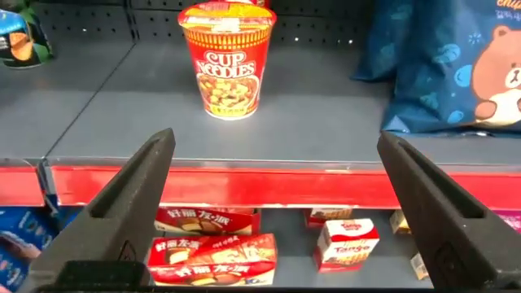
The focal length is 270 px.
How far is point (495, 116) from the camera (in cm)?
25.7
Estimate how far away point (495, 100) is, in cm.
25.3
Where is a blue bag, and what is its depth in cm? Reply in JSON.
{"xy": [456, 66], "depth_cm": 24.7}
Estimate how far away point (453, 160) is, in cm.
26.2
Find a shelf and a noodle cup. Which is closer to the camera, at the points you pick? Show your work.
Shelf: pixel (326, 114), depth ≈ 31.8 cm
Noodle cup: pixel (228, 60), depth ≈ 24.7 cm
Compare the depths: 24.7 < 31.8
Closer: noodle cup
